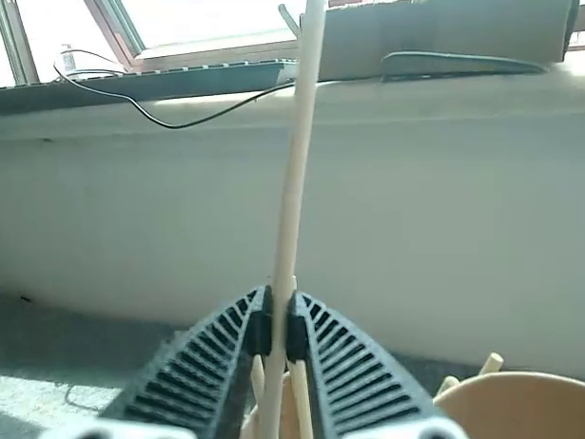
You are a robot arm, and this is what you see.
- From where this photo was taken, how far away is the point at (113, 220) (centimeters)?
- The depth of the point at (113, 220) is 52.1 cm.
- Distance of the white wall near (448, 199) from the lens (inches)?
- Measured from the camera, the white wall near (448, 199) is 14.1 in away.
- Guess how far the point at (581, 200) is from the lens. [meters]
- In this image, the depth of the point at (581, 200) is roughly 0.319 m.
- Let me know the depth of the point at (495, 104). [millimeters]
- The estimated depth of the point at (495, 104) from the camera is 293 mm.
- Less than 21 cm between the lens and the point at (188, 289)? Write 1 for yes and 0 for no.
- 0
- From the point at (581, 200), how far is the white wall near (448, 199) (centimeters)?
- Measured point to point, the point at (581, 200) and the white wall near (448, 199) are 9.6 cm apart.
